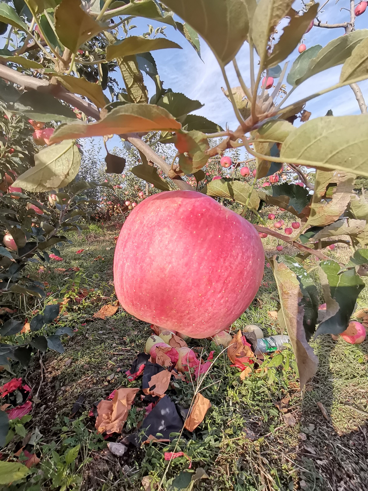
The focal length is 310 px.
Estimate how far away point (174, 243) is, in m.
0.290
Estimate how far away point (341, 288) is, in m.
0.335
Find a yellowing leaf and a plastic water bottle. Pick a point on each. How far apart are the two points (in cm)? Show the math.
Yellowing leaf: pixel (121, 123), depth ≈ 19.9 cm
Plastic water bottle: pixel (272, 343), depth ≈ 101.0 cm
Offset across the image ≈ 52.1 cm
Depth offset = 101.0 - 19.9 = 81.1 cm
Total distance = √(offset across the image² + depth offset²) = √(52.1² + 81.1²) = 96.4 cm
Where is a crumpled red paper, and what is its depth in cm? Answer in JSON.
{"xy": [115, 411], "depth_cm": 68.2}
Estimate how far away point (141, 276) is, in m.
0.305
